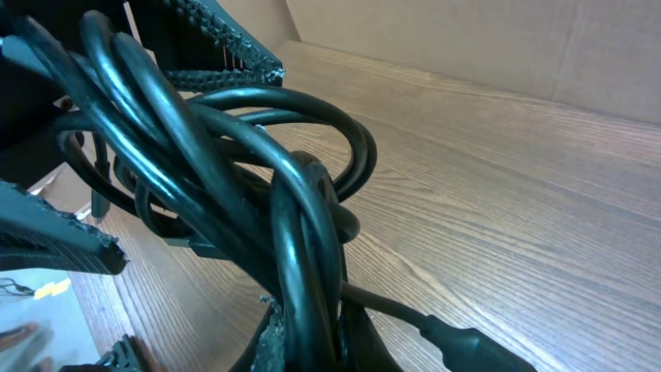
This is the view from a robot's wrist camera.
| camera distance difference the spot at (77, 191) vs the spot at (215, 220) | 699 mm |
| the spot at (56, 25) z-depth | 123 mm |
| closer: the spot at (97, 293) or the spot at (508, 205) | The spot at (508, 205) |
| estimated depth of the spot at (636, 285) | 380 mm |
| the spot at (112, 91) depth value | 73 mm |
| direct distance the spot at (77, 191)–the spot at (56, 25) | 811 mm |
